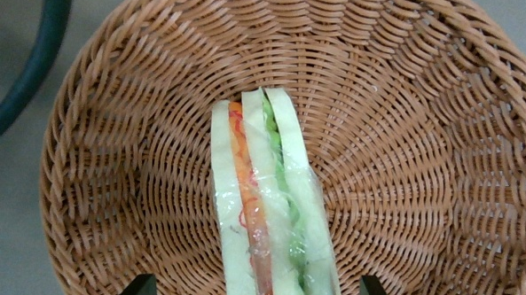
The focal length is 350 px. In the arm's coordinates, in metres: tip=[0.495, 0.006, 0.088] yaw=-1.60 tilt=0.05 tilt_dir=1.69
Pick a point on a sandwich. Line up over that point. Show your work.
Sandwich: at (276, 246)
Where the gripper would land: (260, 280)
Gap right in the image ≈ 0.009 m
Gap up in the image ≈ 0.022 m
Image right, in the arm's axes = (cos(yaw), sin(yaw)) = (cos(-1.60), sin(-1.60)) = (-0.029, -1.000)
Image up, in the arm's axes = (-sin(yaw), cos(yaw)) = (1.000, -0.029)
Move = gap right × image right + gap up × image up = 0.009 × (-0.029, -1.000) + 0.022 × (1.000, -0.029) = (0.022, -0.010) m
Goal = tip + move = (0.495, 0.006) + (0.022, -0.010) = (0.517, -0.004) m
Distance to move = √(0.022² + (-0.010)²) = 0.024 m
Lined up before the move (within 0.02 m)? 0.024 ≥ 0.02, so no
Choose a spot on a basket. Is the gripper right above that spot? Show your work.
Basket: at (426, 112)
Where the gripper would land: (260, 280)
Gap right in the image ≈ 0.099 m
Gap up in the image ≈ 0.077 m
Image right, in the arm's axes = (cos(yaw), sin(yaw)) = (cos(-1.60), sin(-1.60)) = (-0.029, -1.000)
Image up, in the arm's axes = (-sin(yaw), cos(yaw)) = (1.000, -0.029)
Move = gap right × image right + gap up × image up = 0.099 × (-0.029, -1.000) + 0.077 × (1.000, -0.029) = (0.074, -0.101) m
Goal = tip + move = (0.495, 0.006) + (0.074, -0.101) = (0.569, -0.095) m
Distance to move = √(0.074² + (-0.101)²) = 0.125 m
Lined up (within 0.02 m)? 0.125 ≥ 0.02, so no
